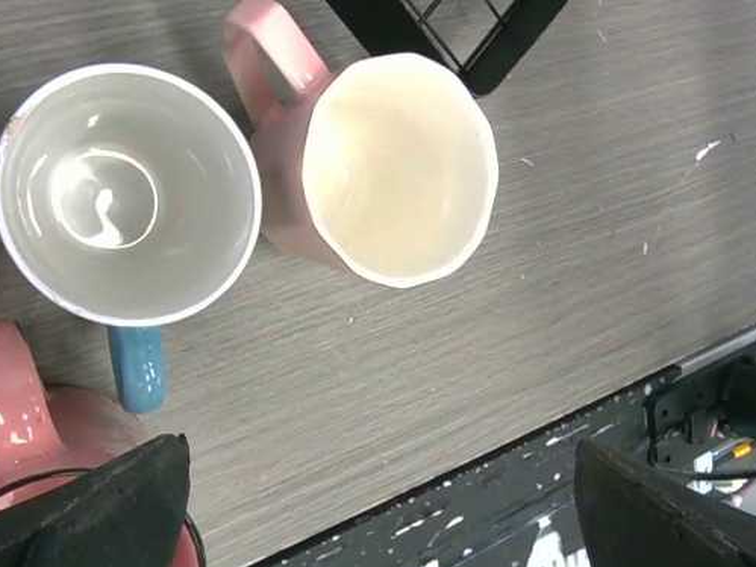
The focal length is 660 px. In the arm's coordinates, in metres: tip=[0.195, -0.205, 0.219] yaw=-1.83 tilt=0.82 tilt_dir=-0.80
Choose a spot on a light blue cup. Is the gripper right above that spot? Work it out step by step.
Light blue cup: at (124, 185)
Where the gripper would land: (182, 333)
Error right in the image ≈ -0.023 m
Error up in the image ≈ 0.071 m
Image right, in the arm's axes = (cos(yaw), sin(yaw)) = (cos(-1.83), sin(-1.83)) = (-0.256, -0.967)
Image up, in the arm's axes = (-sin(yaw), cos(yaw)) = (0.967, -0.256)
Move = error right × image right + error up × image up = -0.023 × (-0.256, -0.967) + 0.071 × (0.967, -0.256) = (0.075, 0.004) m
Target = tip + move = (0.195, -0.205) + (0.075, 0.004) = (0.270, -0.201) m
Distance to move = √(0.075² + 0.004²) = 0.075 m
Lined up (within 0.02 m)? 0.075 ≥ 0.02, so no
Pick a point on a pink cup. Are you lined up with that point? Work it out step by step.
Pink cup: at (53, 432)
Where the gripper would land: (182, 333)
Error right in the image ≈ -0.064 m
Error up in the image ≈ -0.014 m
Image right, in the arm's axes = (cos(yaw), sin(yaw)) = (cos(-1.83), sin(-1.83)) = (-0.256, -0.967)
Image up, in the arm's axes = (-sin(yaw), cos(yaw)) = (0.967, -0.256)
Move = error right × image right + error up × image up = -0.064 × (-0.256, -0.967) + (-0.014) × (0.967, -0.256) = (0.003, 0.065) m
Target = tip + move = (0.195, -0.205) + (0.003, 0.065) = (0.198, -0.140) m
Distance to move = √(0.003² + 0.065²) = 0.065 m
Lined up (within 0.02 m)? 0.065 ≥ 0.02, so no
